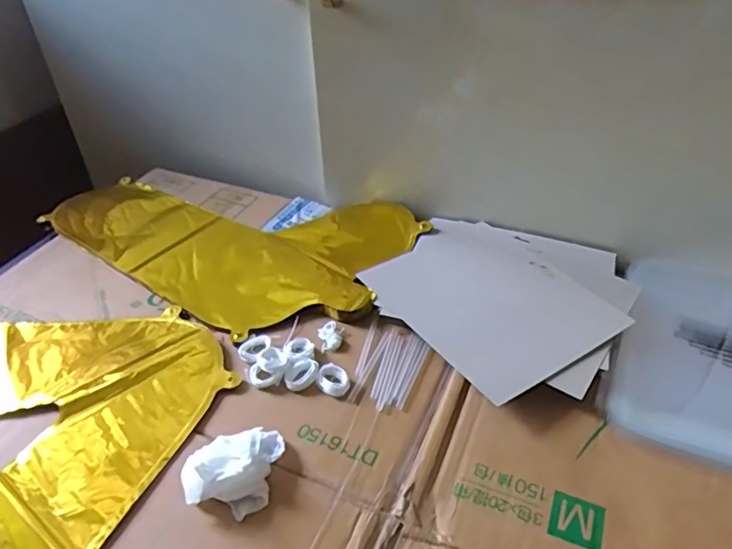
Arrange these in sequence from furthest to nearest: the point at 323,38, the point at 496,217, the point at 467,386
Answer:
the point at 496,217
the point at 323,38
the point at 467,386

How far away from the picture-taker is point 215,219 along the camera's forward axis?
2.194 ft

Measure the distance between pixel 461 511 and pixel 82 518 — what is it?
10.05 inches

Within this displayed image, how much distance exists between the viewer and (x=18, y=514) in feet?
1.258

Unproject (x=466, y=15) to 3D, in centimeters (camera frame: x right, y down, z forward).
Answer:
(10.9, -28.1, 61.9)

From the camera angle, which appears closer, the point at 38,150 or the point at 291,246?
the point at 291,246

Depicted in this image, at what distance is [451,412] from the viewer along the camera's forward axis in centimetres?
45.0

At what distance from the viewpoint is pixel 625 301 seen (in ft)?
1.722

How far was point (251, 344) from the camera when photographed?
50.1 centimetres

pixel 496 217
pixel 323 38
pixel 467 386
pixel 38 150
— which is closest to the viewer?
pixel 467 386

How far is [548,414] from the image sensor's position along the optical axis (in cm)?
44.0

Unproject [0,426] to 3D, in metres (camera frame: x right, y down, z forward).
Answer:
(-0.287, 0.119, 0.448)

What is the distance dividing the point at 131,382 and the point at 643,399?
0.414 metres

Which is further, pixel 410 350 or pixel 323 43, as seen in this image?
pixel 323 43

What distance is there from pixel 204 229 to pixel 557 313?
39.1 centimetres

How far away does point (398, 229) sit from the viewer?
24.53 inches

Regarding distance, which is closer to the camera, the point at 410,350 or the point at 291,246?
the point at 410,350

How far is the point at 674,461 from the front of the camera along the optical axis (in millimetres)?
416

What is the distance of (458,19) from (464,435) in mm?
442

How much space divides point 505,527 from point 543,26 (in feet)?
1.774

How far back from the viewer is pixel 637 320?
50.9cm

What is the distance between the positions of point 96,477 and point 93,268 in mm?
262

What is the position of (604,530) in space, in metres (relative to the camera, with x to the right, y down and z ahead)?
(0.156, 0.168, 0.374)
